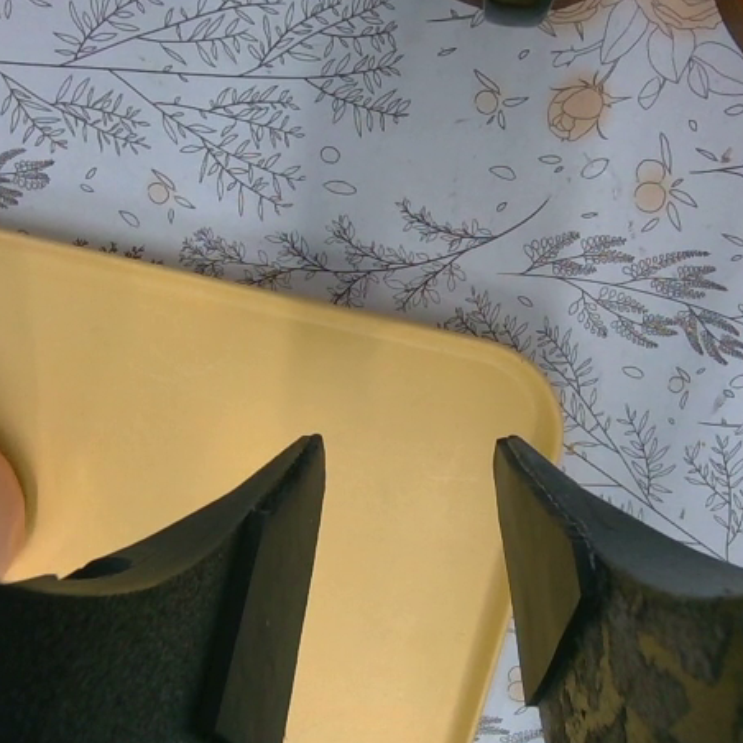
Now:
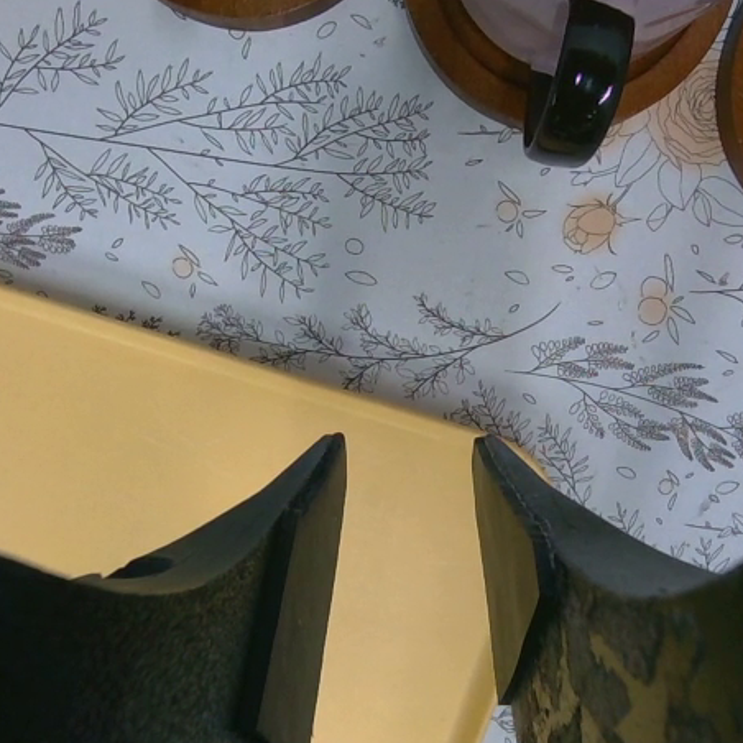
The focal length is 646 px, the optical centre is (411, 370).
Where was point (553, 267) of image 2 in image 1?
[540, 158]
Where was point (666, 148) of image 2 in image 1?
[654, 15]
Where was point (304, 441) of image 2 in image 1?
[298, 362]
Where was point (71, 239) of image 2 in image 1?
[45, 173]
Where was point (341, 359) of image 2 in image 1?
[327, 274]
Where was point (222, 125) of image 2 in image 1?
[182, 38]
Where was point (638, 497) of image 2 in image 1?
[647, 397]
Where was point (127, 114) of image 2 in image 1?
[84, 35]
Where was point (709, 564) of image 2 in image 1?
[727, 463]
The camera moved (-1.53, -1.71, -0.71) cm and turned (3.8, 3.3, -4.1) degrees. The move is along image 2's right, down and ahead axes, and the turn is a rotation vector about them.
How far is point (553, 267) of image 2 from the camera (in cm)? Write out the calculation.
In image 1: (540, 158)
Lens distortion: small
Corrected for the turn = (540, 158) rotated by (-3.8, -3.3, 4.1) degrees = (513, 214)
Disparity in y = 214 - 267 = -53 px
Pixels from centre = 214 - 370 = -156 px
Depth = (focal length * move down - pixels from centre * move ahead) / disparity = (646 * (-1.71) - (-156) * (-0.71)) / (-53) = (-1104.66 - 110.76) / (-53) = -1215.42 / (-53) = 22.9 cm
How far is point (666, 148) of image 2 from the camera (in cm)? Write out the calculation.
In image 1: (654, 15)
Lens distortion: small
Corrected for the turn = (654, 15) rotated by (-3.8, -3.3, 4.1) degrees = (627, 91)
Disparity in y = 91 - 148 = -57 px
Pixels from centre = 91 - 370 = -279 px
Depth = (focal length * move down - pixels from centre * move ahead) / disparity = (646 * (-1.71) - (-279) * (-0.71)) / (-57) = (-1104.66 - 198.09) / (-57) = -1302.75 / (-57) = 22.9 cm
